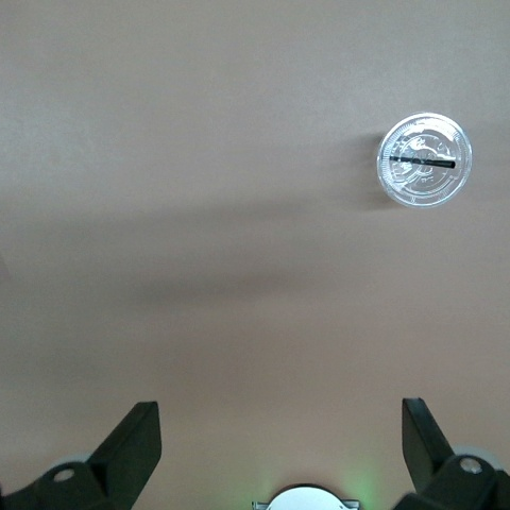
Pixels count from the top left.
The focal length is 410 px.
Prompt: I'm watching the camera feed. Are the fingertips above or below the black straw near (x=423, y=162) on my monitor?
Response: Below.

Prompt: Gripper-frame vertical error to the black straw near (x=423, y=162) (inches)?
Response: up 5.0

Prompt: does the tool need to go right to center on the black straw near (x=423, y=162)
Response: Yes.

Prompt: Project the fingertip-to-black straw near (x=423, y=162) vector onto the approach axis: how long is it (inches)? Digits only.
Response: 11.4

